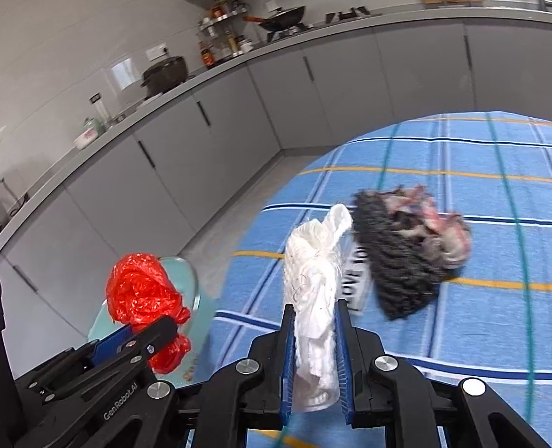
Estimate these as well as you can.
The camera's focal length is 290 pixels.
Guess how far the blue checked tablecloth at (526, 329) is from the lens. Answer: About 138 millimetres from the camera.
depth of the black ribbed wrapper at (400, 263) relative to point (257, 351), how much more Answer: The black ribbed wrapper at (400, 263) is farther by 100 millimetres.
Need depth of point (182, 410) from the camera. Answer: Depth: 63 millimetres.
